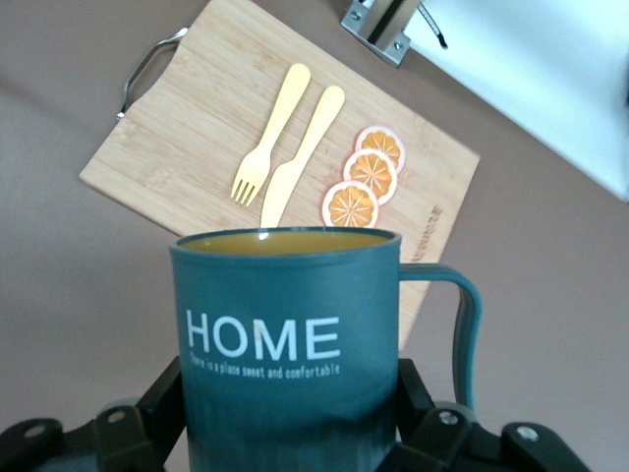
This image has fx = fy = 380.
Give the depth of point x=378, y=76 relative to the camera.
16.8 inches
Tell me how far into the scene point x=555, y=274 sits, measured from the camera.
18.1 inches
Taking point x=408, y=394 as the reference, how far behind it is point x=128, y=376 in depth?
7.4 inches
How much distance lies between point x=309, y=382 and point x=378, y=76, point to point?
15.8 inches
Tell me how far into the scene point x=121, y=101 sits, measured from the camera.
13.6 inches
